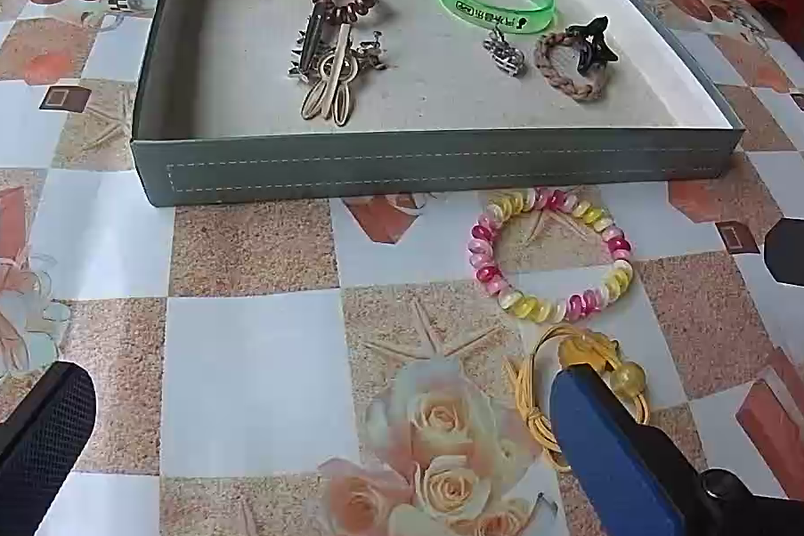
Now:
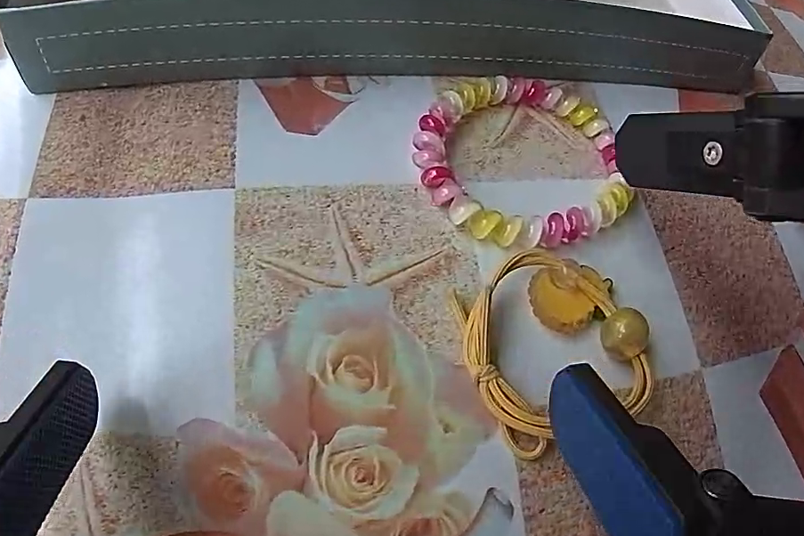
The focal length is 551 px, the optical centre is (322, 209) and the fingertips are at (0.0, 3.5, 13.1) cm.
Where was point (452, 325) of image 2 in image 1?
[506, 381]
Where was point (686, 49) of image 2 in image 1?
[674, 151]
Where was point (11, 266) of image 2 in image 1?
[162, 353]
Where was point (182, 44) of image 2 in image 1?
[286, 173]
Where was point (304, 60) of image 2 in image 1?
[381, 183]
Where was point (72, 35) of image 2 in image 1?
[199, 164]
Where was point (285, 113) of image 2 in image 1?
[369, 226]
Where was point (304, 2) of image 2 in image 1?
[381, 141]
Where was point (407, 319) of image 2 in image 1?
[474, 378]
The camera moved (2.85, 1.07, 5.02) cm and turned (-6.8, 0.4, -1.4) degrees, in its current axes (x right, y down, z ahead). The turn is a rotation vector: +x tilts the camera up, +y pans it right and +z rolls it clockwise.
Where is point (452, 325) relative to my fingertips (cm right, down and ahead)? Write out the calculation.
In image 1: (506, 381)
Lens distortion: too large to triangulate
Depth ~ 13.2 cm
Right of the camera = (x - centre x) * depth / focal length = (452 - 322) * 13.2 / 551 = 3.1 cm
Down from the camera = (y - centre y) * depth / focal length = (325 - 209) * 13.2 / 551 = 2.8 cm
From the fingertips = (right, down, depth) - fingertips = (3.1, 2.8, 13.2) - (0.0, 3.5, 13.1) = (3.1, -0.7, 0.1) cm
Is that point where the fingertips would close? maybe
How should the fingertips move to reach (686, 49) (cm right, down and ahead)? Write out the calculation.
In image 1: (674, 151)
Lens distortion: too large to triangulate
Depth ~ 16.8 cm
Right of the camera ~ 13.7 cm
Down from the camera ~ -6.0 cm
From the fingertips = (right, down, depth) - fingertips = (13.7, -6.0, 16.8) - (0.0, 3.5, 13.1) = (13.7, -9.5, 3.7) cm
Is that point where the fingertips would close? no
